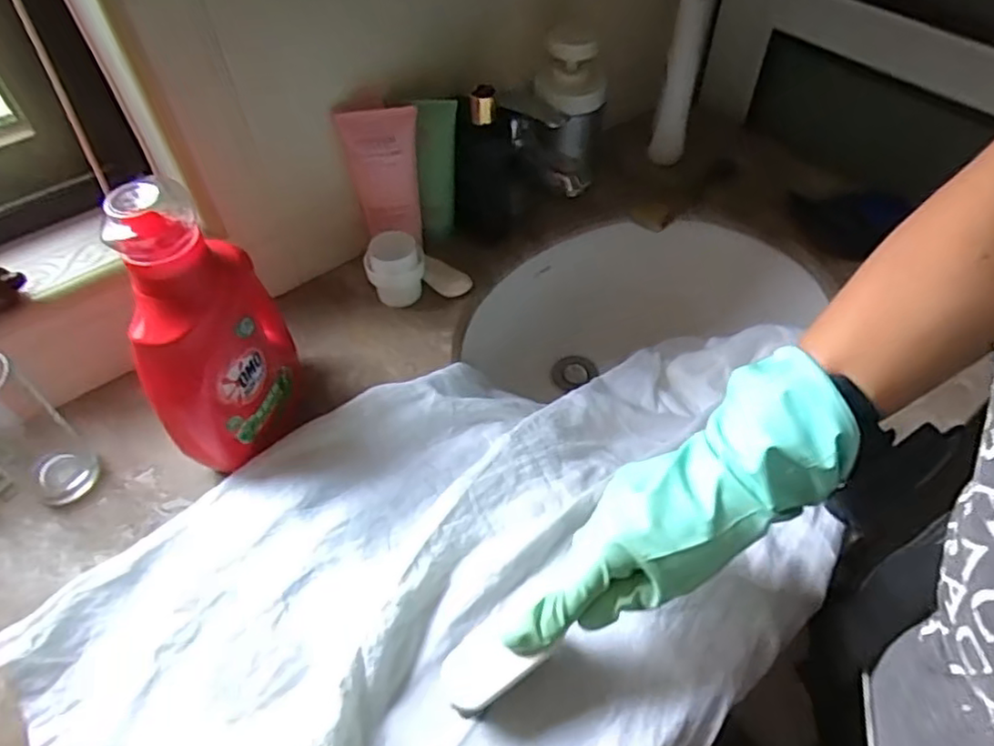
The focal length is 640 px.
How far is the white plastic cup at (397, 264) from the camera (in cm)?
65.6
